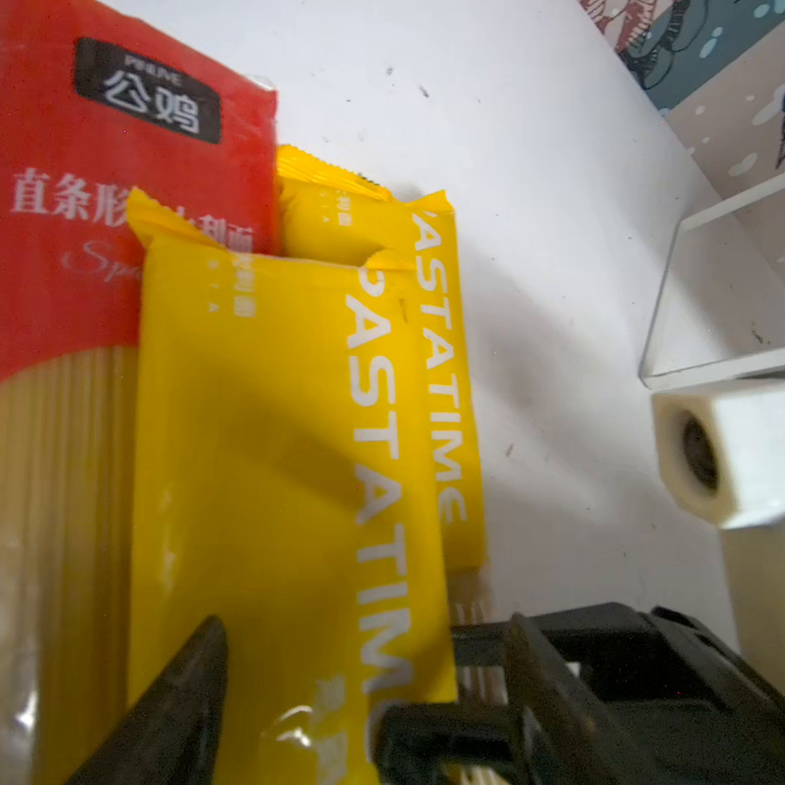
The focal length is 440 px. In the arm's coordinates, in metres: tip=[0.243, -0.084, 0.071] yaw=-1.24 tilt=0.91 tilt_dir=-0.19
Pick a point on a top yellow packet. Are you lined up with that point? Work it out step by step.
Top yellow packet: at (267, 442)
Where the gripper would land if it went straight down: (317, 622)
Gap right in the image ~ -0.015 m
Gap up in the image ~ 0.041 m
Image right, in the arm's axes = (cos(yaw), sin(yaw)) = (cos(-1.24), sin(-1.24)) = (0.325, -0.946)
Image up, in the arm's axes = (-sin(yaw), cos(yaw)) = (0.946, 0.325)
Move = gap right * image right + gap up * image up = -0.015 * (0.325, -0.946) + 0.041 * (0.946, 0.325) = (0.034, 0.028) m
Target = tip + move = (0.243, -0.084) + (0.034, 0.028) = (0.277, -0.056) m
Length of the move = sqrt(0.034**2 + 0.028**2) = 0.044 m
Lined up (within 0.02 m)? 0.044 >= 0.02, so no
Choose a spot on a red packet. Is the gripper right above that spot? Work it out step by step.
Red packet: at (63, 272)
Where the gripper would land if it went straight down: (317, 622)
Gap right in the image ~ -0.065 m
Gap up in the image ~ 0.078 m
Image right, in the arm's axes = (cos(yaw), sin(yaw)) = (cos(-1.24), sin(-1.24)) = (0.325, -0.946)
Image up, in the arm's axes = (-sin(yaw), cos(yaw)) = (0.946, 0.325)
Move = gap right * image right + gap up * image up = -0.065 * (0.325, -0.946) + 0.078 * (0.946, 0.325) = (0.053, 0.087) m
Target = tip + move = (0.243, -0.084) + (0.053, 0.087) = (0.296, 0.003) m
Length of the move = sqrt(0.053**2 + 0.087**2) = 0.102 m
Lined up (within 0.02 m)? 0.102 >= 0.02, so no
